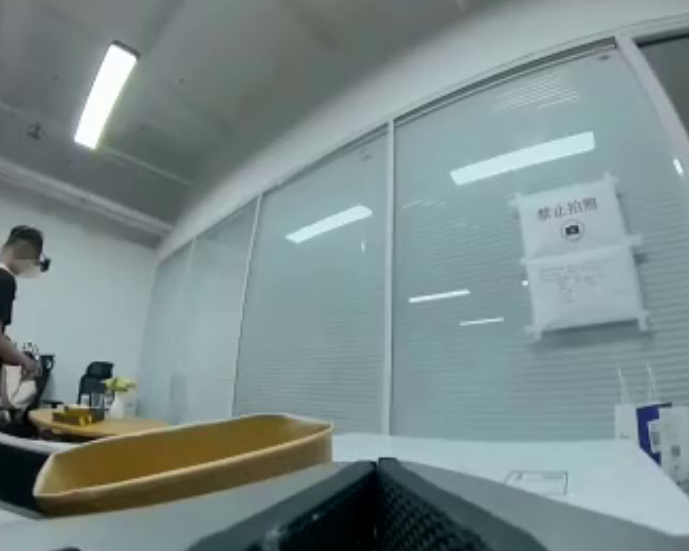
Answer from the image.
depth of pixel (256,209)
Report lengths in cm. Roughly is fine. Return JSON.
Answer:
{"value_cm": 222}
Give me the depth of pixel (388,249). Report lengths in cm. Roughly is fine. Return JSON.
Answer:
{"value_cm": 132}
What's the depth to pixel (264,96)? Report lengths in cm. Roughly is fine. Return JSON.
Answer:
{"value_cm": 282}
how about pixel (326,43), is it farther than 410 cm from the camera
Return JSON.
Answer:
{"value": false}
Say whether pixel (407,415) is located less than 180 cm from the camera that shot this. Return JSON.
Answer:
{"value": true}
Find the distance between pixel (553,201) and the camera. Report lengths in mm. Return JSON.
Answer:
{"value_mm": 911}
